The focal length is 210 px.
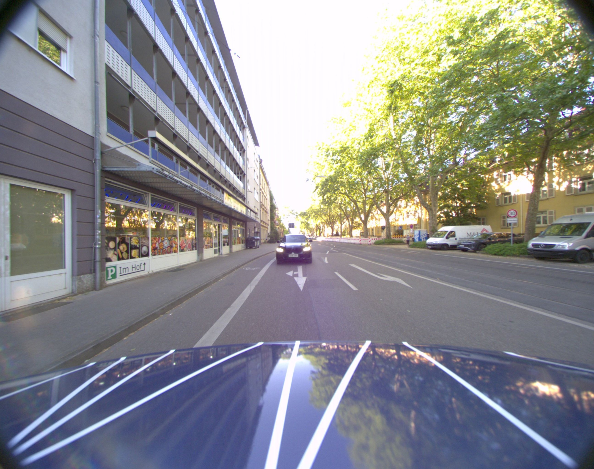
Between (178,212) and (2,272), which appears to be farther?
(178,212)

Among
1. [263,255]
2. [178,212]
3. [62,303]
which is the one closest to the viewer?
[62,303]

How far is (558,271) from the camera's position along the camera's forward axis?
28.0 feet

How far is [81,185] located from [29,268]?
2054 mm

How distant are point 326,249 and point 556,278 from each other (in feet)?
54.8

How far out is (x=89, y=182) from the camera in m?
5.20

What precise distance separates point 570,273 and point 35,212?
16.5 meters

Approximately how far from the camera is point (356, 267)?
10.4 meters

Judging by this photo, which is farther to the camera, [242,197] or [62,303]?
[242,197]

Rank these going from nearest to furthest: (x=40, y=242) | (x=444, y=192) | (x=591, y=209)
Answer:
1. (x=40, y=242)
2. (x=591, y=209)
3. (x=444, y=192)

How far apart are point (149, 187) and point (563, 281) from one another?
548 inches

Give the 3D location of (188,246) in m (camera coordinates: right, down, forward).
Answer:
(-5.56, 0.50, 10.51)

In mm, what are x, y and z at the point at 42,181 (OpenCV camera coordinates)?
(-5178, -1121, 4225)

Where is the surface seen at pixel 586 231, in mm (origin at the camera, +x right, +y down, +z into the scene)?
(14512, -276, 10513)

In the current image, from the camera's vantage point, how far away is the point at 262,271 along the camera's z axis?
10.3 meters

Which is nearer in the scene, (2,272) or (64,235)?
(2,272)

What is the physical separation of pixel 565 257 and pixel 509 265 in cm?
315

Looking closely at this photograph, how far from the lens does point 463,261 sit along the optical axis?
12.2 meters

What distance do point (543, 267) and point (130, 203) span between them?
18.2m

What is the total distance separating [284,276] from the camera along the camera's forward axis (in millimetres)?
8788

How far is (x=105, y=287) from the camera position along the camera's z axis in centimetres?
574

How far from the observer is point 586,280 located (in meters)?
6.87

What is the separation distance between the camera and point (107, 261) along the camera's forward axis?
19.2ft
